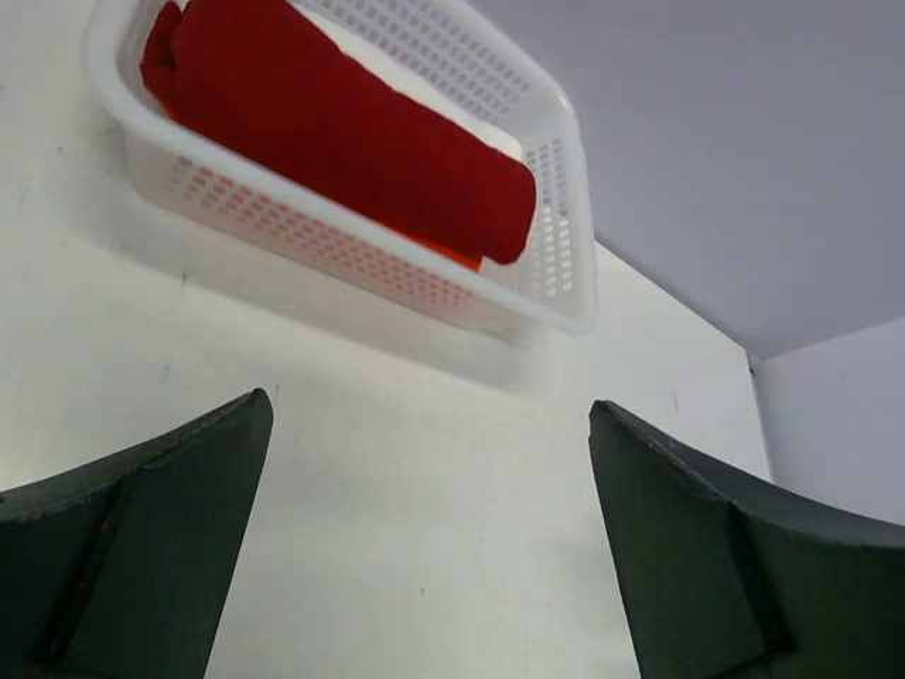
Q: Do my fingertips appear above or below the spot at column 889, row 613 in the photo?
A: Above.
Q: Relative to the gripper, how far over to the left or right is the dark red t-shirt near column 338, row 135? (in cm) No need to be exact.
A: 6 cm left.
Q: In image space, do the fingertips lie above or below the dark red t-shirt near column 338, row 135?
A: Below.
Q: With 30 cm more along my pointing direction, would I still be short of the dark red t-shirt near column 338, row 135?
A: No.
